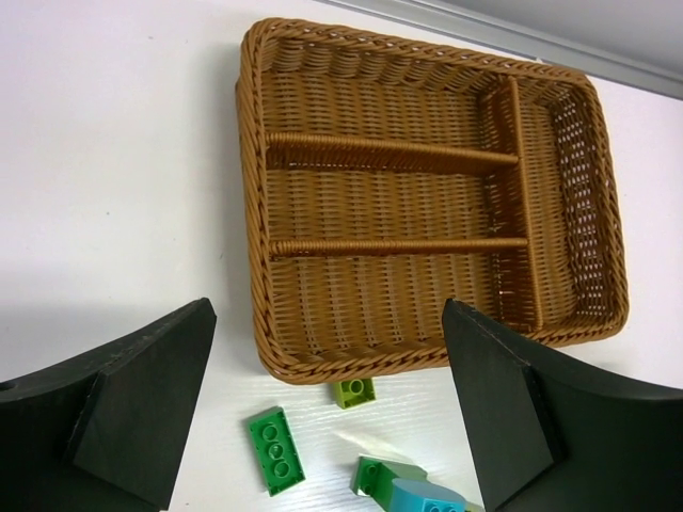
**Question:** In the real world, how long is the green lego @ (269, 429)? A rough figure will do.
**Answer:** Approximately 7 centimetres

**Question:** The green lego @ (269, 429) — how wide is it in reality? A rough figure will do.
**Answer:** Approximately 3 centimetres

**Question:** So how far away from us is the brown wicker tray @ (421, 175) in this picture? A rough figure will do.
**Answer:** Approximately 43 centimetres

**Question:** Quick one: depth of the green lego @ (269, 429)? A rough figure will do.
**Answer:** Approximately 35 centimetres

